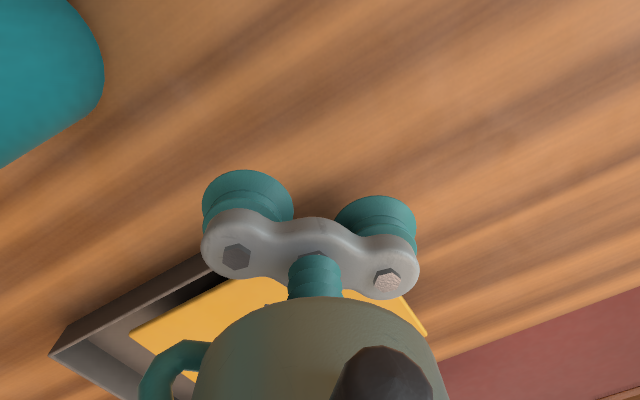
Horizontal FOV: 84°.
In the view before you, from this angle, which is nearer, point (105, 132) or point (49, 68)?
point (49, 68)

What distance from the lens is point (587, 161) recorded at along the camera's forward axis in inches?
8.29

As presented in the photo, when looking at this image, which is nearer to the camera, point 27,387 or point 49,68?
point 49,68

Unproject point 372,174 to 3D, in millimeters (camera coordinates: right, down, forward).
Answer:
(31, -15, 209)

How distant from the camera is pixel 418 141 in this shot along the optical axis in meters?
0.200

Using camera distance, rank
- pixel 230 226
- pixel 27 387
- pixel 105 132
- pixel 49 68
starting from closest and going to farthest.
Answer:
pixel 230 226 → pixel 49 68 → pixel 105 132 → pixel 27 387

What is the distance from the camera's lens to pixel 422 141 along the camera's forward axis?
7.87 inches

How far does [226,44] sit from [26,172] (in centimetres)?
13.7

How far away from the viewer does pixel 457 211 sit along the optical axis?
0.226 meters

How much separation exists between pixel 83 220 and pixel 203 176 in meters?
0.083

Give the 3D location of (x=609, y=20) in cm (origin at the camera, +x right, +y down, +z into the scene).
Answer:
(13.9, -8.6, 17.1)

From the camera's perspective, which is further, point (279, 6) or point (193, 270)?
point (193, 270)

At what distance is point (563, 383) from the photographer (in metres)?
1.690

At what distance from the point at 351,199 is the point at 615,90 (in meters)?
0.151

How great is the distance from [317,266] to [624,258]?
0.862ft

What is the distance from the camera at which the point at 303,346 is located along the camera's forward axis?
0.058 m

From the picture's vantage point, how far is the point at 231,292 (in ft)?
0.682

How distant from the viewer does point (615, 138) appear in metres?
0.204

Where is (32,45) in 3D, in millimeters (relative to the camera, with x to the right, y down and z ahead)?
(-104, -56, 129)

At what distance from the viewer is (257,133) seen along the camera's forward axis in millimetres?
194

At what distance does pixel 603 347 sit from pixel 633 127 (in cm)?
185.1

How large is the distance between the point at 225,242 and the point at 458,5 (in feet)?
0.492

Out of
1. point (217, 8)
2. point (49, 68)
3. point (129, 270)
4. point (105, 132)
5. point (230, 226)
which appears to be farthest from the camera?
point (129, 270)
